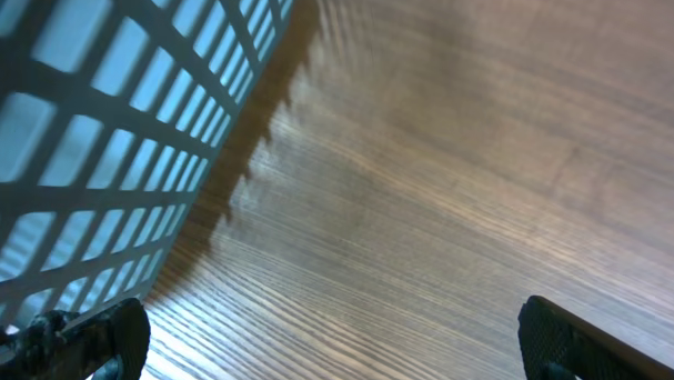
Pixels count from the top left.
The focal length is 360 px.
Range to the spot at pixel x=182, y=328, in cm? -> 30.3 centimeters
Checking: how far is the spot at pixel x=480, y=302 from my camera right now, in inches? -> 11.7 inches
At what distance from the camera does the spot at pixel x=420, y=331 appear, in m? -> 0.296 meters
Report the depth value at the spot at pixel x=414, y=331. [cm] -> 29.6 centimeters
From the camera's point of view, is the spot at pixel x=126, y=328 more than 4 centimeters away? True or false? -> true
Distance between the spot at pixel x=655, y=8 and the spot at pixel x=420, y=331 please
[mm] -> 345 millimeters
